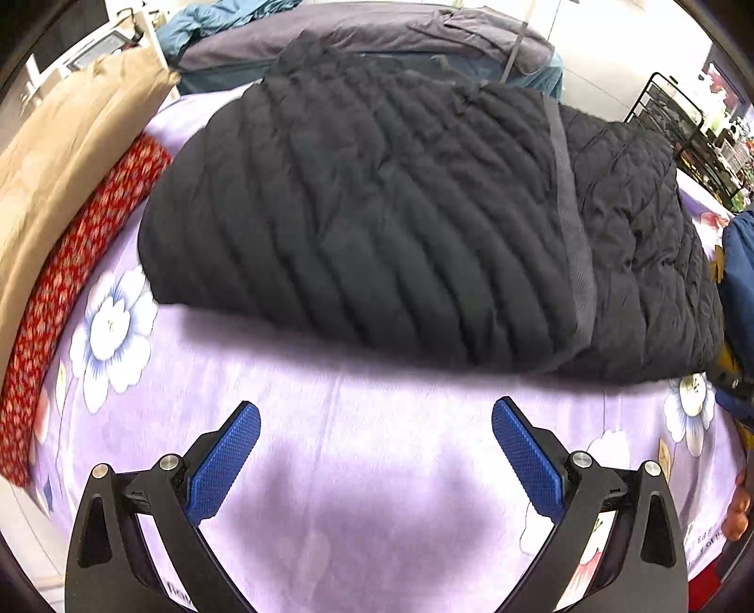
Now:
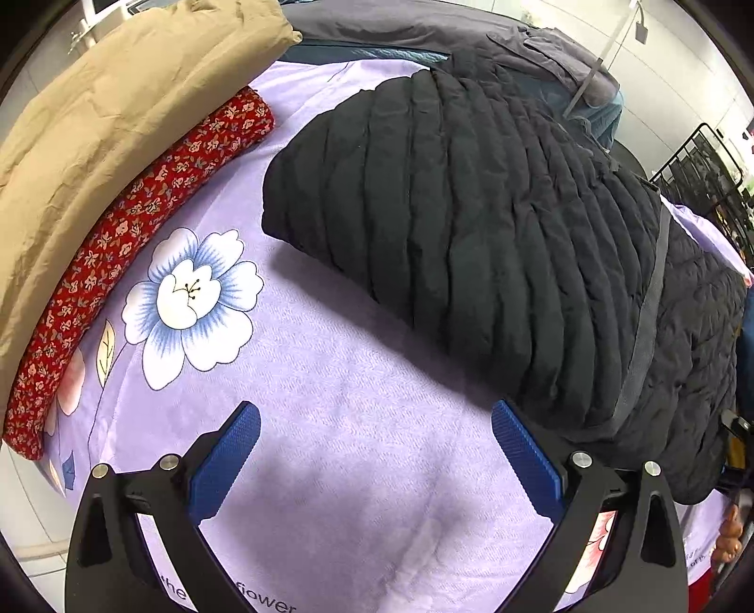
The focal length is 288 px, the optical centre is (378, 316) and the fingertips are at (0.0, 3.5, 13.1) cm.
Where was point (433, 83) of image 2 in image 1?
[264, 92]
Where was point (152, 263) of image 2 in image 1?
[87, 305]
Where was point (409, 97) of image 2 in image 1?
[241, 116]
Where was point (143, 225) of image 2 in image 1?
[73, 274]
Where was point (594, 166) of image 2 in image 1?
[457, 93]
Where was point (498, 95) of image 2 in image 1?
[333, 73]
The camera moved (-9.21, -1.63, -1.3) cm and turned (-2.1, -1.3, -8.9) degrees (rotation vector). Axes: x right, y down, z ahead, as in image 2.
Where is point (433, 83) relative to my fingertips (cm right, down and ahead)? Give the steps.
In image 1: (264, 92)
Lens distortion: too large to triangulate
Estimated depth ≈ 15.6 cm
Right of the camera ≈ 4.1 cm
Down from the camera ≈ -17.1 cm
From the fingertips = (right, down, depth) - fingertips = (4.1, -17.1, 15.6) - (0.0, 3.5, 13.1) = (4.1, -20.6, 2.5) cm
If I closed now, would that point be between the fingertips? no
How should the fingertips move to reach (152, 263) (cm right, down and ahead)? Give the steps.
In image 1: (87, 305)
Lens distortion: too large to triangulate
Estimated depth ≈ 20.6 cm
Right of the camera ≈ -21.3 cm
Down from the camera ≈ -5.0 cm
From the fingertips = (right, down, depth) - fingertips = (-21.3, -5.0, 20.6) - (0.0, 3.5, 13.1) = (-21.3, -8.5, 7.5) cm
If I closed now, would that point be between the fingertips? no
